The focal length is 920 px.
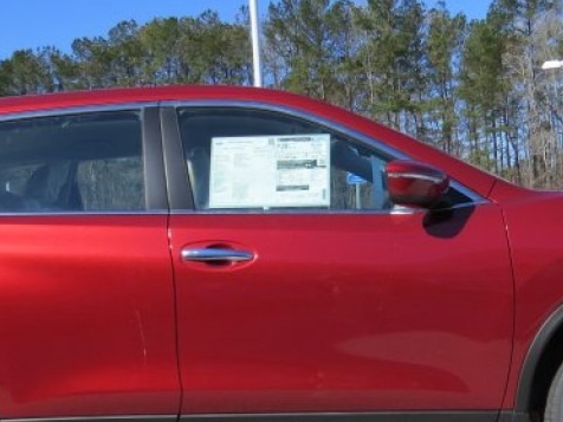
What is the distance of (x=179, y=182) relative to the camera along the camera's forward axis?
3772 mm

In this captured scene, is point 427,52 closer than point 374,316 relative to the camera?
No

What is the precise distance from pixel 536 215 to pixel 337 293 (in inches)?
33.7

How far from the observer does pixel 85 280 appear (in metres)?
3.61

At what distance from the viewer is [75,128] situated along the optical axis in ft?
12.9

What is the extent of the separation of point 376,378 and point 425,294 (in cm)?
38

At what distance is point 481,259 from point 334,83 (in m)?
45.1

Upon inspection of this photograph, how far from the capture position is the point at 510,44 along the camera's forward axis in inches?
1950

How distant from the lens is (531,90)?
49687 millimetres

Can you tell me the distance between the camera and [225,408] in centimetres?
363

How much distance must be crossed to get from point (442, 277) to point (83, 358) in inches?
57.1

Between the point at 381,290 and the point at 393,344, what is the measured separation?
0.73 ft

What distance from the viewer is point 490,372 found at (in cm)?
360

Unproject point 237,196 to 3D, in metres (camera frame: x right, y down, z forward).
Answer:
(-0.18, -0.06, 3.76)

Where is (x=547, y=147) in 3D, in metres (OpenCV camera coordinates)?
(14.85, -3.54, 52.00)

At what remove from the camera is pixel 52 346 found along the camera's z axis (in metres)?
3.62

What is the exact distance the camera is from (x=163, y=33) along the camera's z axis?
49485 millimetres

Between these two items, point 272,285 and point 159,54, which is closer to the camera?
point 272,285

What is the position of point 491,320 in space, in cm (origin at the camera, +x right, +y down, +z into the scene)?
(82, 43, 358)

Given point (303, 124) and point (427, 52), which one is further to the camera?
point (427, 52)

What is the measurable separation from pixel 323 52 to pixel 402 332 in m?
46.1
